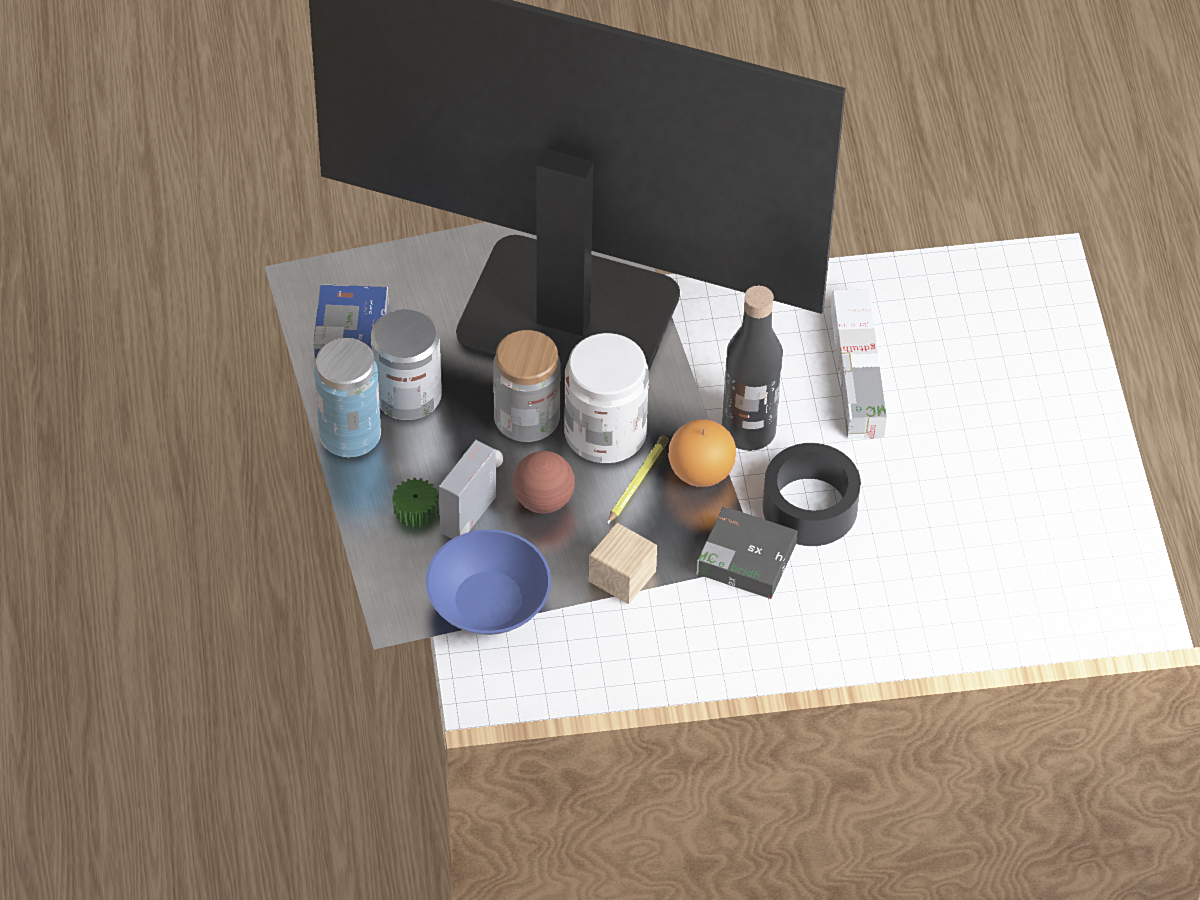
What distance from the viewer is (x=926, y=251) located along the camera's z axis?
4308 millimetres

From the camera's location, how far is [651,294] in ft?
13.953

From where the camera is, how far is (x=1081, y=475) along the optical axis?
4.126m

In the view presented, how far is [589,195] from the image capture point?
13.258 feet

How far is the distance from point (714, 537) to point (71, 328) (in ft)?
5.181

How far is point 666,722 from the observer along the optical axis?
145.39 inches

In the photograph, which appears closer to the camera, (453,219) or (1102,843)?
(1102,843)

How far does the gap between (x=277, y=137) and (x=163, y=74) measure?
212mm

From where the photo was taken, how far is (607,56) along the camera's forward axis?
3.876 metres

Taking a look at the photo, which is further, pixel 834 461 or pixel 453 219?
pixel 453 219

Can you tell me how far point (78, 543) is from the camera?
16.790ft

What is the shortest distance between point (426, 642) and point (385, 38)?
4.140 feet

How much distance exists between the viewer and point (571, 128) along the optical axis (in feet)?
13.073

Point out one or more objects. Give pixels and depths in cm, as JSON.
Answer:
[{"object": "ball", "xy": [543, 482], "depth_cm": 403.6}, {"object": "jar", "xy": [347, 397], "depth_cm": 403.3}]

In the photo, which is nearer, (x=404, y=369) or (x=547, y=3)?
(x=404, y=369)

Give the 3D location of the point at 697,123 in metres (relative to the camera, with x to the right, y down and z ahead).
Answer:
(0.100, -0.336, 3.911)

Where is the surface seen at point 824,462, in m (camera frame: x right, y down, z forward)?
(0.241, 0.013, 4.089)

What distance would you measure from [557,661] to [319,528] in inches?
47.85
